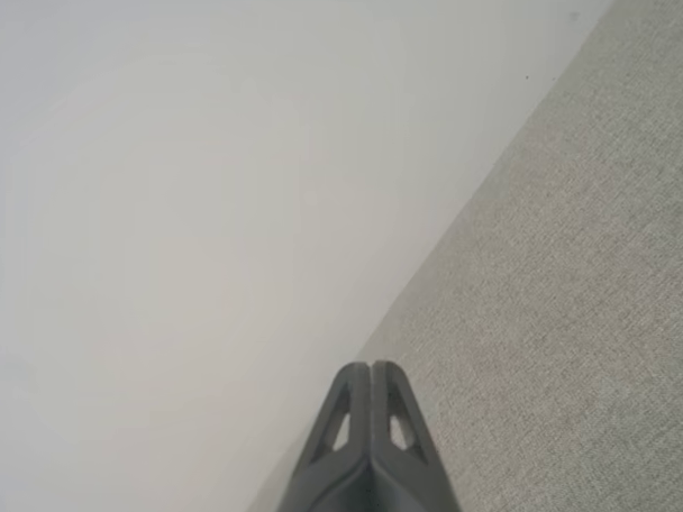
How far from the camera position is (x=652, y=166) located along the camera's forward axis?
234mm

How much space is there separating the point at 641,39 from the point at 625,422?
0.714 feet

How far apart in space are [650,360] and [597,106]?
16.6 centimetres

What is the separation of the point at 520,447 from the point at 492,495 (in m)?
0.024

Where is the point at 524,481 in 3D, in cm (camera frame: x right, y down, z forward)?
(7.4, 9.1, 21.6)

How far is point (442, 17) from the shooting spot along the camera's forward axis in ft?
1.660

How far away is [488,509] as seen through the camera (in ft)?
0.742

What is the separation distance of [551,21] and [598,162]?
0.309 m

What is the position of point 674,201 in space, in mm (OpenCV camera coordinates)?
(132, -22, 213)

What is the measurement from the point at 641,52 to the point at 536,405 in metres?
0.199

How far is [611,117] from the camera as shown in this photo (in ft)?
0.921

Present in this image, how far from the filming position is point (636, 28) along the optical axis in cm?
30.8

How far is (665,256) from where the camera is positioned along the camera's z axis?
20.4cm

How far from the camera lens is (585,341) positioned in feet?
0.723

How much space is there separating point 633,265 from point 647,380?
5.0 centimetres

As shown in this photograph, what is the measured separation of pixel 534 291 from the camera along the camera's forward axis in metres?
0.268

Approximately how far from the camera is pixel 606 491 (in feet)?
0.597

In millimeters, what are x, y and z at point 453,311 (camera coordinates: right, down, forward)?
(69, 35, 337)
